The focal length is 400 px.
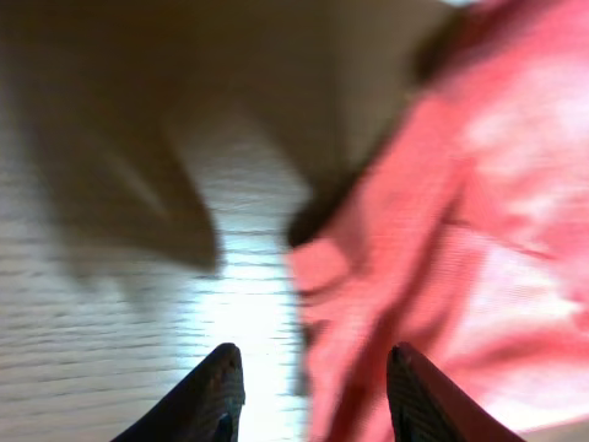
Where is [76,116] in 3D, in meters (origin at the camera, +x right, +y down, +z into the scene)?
(-0.046, -0.022, 0.087)

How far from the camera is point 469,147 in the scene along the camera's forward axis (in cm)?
11.3

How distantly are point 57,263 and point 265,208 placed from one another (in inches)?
2.05

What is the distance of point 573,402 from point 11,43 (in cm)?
24.4

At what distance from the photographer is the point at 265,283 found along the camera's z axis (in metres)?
0.116

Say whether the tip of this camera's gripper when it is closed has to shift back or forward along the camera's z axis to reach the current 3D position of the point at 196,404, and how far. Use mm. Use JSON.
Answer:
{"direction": "back", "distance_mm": 31}

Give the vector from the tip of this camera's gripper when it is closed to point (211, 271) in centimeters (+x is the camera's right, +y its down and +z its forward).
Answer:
(-2.7, -2.0, 1.5)

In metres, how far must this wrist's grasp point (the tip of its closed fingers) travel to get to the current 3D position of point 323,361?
0.037

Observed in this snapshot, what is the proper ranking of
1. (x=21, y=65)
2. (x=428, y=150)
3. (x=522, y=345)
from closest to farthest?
(x=21, y=65) < (x=428, y=150) < (x=522, y=345)

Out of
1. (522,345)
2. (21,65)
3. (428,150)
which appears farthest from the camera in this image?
(522,345)

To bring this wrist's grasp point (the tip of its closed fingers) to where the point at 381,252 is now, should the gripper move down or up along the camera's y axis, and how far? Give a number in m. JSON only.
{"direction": "up", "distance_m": 0.024}

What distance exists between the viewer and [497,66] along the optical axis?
0.342ft

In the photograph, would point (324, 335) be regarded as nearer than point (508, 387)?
Yes

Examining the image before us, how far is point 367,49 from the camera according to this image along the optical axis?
9.6 cm

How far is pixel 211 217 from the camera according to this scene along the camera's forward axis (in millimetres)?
104

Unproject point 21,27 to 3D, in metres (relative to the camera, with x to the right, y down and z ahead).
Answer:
(-0.052, -0.037, 0.079)

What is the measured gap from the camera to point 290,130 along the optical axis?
10.0 centimetres

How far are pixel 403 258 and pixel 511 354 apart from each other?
0.078 meters

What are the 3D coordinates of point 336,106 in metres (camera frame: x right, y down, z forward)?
(0.011, -0.029, 0.100)

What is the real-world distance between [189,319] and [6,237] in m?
0.048

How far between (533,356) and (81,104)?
0.598ft

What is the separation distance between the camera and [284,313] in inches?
4.78

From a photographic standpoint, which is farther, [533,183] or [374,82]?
[533,183]

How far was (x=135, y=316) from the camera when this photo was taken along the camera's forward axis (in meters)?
0.109

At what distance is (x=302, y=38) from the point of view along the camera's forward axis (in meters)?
0.092

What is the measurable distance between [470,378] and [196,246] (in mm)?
123

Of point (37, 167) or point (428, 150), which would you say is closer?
point (37, 167)
